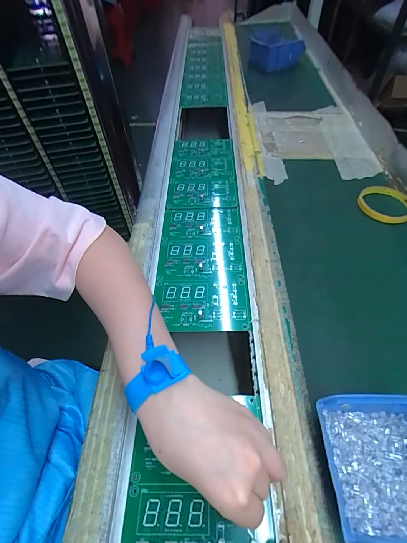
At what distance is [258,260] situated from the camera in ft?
1.386

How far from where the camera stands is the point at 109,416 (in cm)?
29.6

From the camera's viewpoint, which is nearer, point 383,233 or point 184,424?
point 184,424

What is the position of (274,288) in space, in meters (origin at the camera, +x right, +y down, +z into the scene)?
(0.094, 0.023, 0.388)

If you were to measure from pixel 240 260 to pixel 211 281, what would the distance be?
0.058m

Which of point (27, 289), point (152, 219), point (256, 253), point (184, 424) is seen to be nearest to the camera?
point (184, 424)

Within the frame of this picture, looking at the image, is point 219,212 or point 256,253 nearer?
point 256,253

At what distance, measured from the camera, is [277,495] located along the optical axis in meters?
0.257

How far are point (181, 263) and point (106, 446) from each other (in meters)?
0.245

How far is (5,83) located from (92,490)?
0.803 m

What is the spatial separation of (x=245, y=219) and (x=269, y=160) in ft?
0.666

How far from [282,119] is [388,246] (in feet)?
1.550

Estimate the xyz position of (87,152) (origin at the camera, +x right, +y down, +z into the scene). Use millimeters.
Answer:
(-328, -336, 826)

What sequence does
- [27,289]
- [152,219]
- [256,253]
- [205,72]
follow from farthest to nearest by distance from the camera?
[205,72] → [152,219] → [256,253] → [27,289]

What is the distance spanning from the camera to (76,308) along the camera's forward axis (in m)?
0.862

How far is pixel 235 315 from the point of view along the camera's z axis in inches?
14.88

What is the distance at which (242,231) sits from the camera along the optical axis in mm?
471

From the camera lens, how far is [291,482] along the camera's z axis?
257mm

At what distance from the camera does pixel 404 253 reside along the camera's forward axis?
44.7cm

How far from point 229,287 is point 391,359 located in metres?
0.212

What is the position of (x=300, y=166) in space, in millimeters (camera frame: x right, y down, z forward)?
(199, -216, 601)

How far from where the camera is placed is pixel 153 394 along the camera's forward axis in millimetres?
221

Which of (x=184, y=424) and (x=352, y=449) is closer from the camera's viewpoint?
(x=184, y=424)
